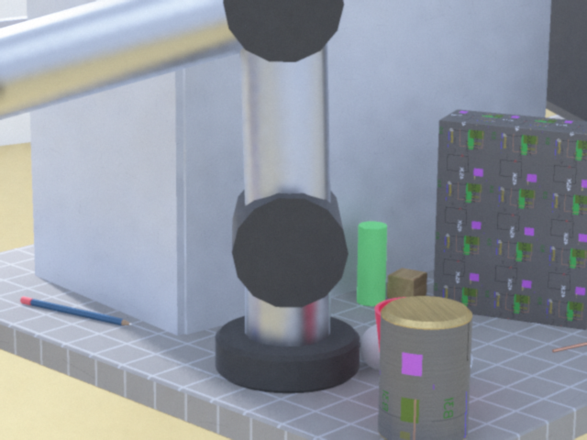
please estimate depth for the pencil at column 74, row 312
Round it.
170 cm
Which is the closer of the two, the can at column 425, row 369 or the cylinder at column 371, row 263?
the can
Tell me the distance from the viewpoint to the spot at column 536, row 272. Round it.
168 cm
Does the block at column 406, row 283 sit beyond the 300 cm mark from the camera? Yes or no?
no
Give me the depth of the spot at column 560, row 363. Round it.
158 cm
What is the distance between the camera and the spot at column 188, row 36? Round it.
145 cm
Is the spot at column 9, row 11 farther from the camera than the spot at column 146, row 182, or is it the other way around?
the spot at column 9, row 11
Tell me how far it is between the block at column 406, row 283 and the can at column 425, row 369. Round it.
39 cm
